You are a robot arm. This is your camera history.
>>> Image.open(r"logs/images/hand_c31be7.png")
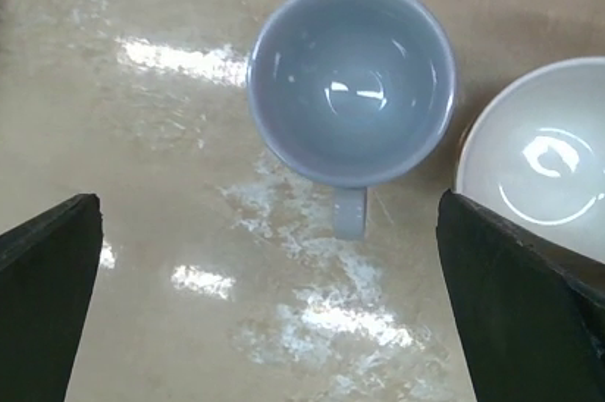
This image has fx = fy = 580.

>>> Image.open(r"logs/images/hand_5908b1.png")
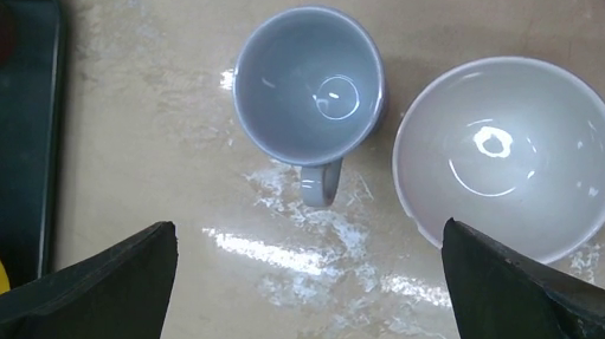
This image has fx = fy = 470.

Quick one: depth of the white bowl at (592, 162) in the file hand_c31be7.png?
29.9 cm.
